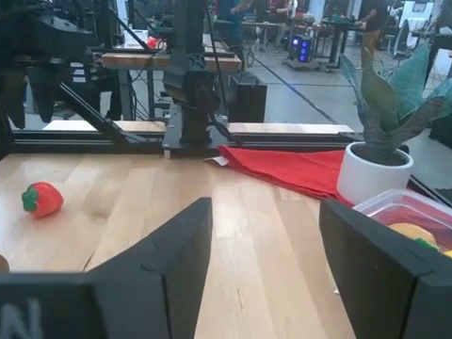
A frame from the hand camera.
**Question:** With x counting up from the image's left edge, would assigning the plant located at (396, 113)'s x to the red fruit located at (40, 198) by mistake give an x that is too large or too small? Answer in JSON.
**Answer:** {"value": "too large"}

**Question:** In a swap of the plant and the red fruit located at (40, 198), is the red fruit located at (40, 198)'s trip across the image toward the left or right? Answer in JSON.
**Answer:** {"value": "right"}

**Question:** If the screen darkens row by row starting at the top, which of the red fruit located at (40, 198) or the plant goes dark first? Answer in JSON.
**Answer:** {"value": "the plant"}

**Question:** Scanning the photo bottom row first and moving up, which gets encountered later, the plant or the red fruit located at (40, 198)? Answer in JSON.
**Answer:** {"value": "the plant"}

